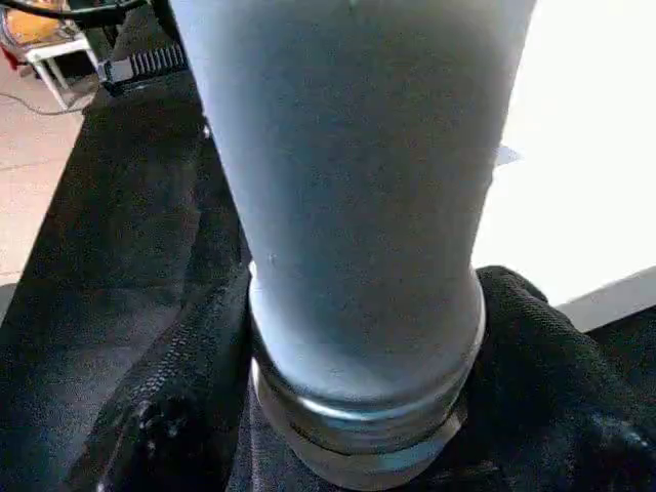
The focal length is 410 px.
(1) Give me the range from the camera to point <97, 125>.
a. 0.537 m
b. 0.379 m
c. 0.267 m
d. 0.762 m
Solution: c
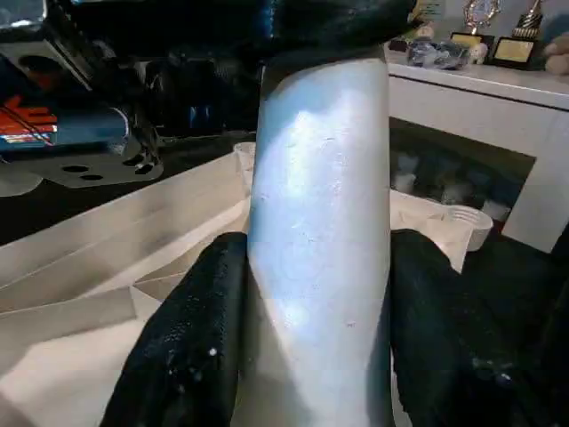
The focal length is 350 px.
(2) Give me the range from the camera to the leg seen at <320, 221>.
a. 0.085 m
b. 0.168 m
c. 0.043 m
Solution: a
